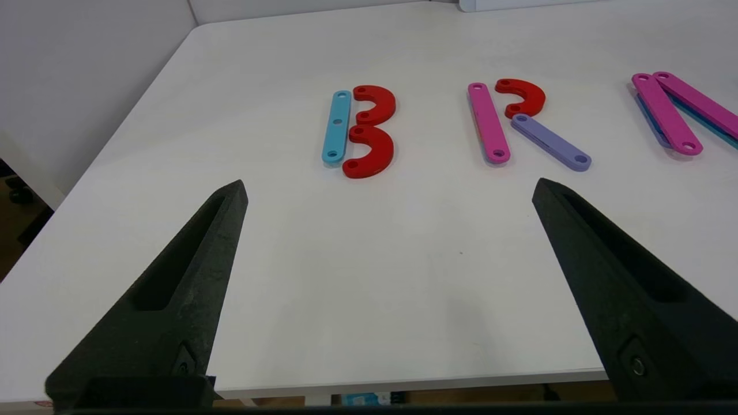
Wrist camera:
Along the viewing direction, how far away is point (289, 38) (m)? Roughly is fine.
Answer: approx. 0.56 meters
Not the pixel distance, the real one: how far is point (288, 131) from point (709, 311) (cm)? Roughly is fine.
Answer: approx. 36 centimeters
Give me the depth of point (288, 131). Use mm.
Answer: approx. 388 millimeters
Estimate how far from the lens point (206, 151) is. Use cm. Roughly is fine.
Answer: approx. 38 centimeters
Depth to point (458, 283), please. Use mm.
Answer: approx. 248 millimeters
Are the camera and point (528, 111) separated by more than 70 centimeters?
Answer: no
